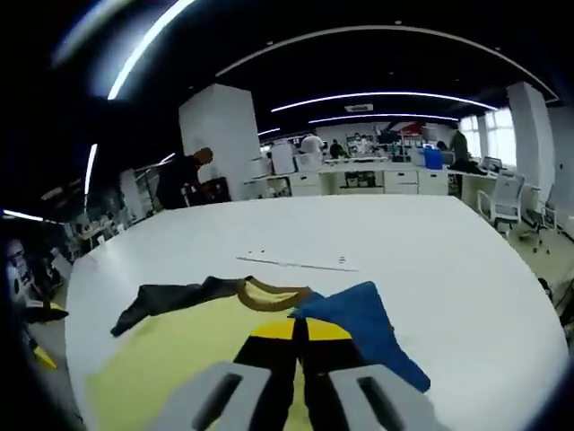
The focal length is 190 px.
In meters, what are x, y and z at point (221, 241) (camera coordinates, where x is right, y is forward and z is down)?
(-0.250, 0.589, 0.037)

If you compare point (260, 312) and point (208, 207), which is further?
point (208, 207)

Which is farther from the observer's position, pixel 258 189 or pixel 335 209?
pixel 258 189

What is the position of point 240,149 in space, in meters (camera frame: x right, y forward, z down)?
(-0.953, 2.905, -1.384)

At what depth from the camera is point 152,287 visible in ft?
1.024

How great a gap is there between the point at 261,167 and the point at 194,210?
4.761 feet

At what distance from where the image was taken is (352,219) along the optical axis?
0.599 metres

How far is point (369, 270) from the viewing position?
0.339 m

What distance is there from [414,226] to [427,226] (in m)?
0.043

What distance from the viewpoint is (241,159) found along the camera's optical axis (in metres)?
2.943

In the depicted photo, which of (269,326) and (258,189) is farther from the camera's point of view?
(258,189)

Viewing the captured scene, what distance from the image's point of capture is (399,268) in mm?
326

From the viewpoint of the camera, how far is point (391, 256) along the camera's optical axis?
0.367 m

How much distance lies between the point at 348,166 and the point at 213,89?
2.430m

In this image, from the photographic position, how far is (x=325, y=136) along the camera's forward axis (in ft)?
18.356

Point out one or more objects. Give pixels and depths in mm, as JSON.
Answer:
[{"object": "thin pale strip", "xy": [287, 264], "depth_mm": 408}]

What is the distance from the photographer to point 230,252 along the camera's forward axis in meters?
0.505

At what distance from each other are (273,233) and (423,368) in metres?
0.524
